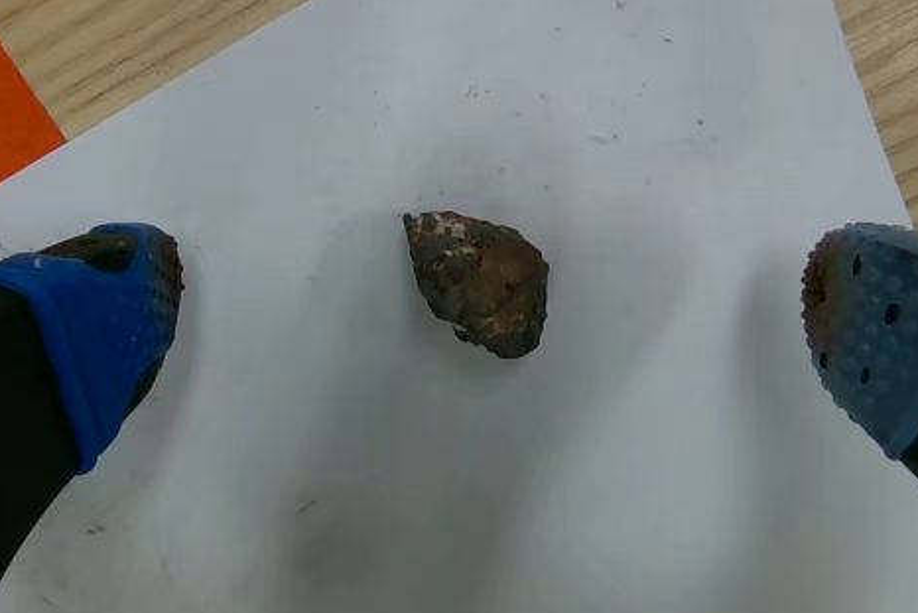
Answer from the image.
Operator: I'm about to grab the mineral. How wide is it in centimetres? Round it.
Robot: 2 cm.
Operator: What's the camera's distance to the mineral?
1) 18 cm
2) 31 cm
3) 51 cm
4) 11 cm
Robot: 4
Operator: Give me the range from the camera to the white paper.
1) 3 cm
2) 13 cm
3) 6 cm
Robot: 2
